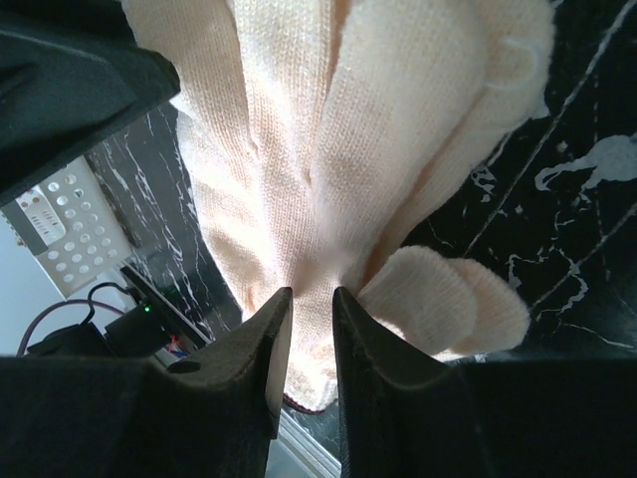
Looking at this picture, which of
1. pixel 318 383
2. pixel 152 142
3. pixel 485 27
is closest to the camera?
pixel 485 27

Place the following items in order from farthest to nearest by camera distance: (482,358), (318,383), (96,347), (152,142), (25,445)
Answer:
(96,347) > (152,142) > (318,383) > (482,358) > (25,445)

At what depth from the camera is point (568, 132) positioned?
0.077 m

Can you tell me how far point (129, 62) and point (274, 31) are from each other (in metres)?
0.040

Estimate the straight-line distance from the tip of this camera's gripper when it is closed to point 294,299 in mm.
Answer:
11

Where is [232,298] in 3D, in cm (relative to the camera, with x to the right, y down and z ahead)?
(-6.2, 3.9, 28.1)

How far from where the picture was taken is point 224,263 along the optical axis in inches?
7.20

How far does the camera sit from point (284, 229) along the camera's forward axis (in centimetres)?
13.7

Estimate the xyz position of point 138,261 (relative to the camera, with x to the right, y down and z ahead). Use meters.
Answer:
(-0.215, 0.022, 0.464)

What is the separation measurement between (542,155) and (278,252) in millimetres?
92

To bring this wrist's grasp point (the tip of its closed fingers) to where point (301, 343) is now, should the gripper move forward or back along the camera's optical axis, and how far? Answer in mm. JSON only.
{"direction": "forward", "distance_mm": 24}

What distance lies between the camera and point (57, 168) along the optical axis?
4.63 inches

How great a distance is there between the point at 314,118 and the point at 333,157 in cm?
1.3

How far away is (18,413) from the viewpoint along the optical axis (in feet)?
0.100

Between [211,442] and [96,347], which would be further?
[96,347]

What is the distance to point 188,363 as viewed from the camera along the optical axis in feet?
0.239

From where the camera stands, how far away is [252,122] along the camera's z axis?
12.4 cm

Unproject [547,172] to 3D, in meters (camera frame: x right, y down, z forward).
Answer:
(0.049, -0.015, 0.083)

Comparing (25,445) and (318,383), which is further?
(318,383)

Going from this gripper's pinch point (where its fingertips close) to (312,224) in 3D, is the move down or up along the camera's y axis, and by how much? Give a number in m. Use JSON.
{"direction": "up", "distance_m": 0.026}

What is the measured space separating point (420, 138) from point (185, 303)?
36.4 centimetres

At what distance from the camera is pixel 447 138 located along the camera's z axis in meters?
0.090

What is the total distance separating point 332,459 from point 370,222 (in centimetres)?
27.8

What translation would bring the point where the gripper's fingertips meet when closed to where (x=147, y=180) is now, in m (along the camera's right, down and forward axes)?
(-0.121, -0.065, 0.131)

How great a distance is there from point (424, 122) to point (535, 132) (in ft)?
0.075

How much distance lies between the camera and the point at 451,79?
0.078 m

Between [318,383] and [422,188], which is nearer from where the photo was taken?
[422,188]
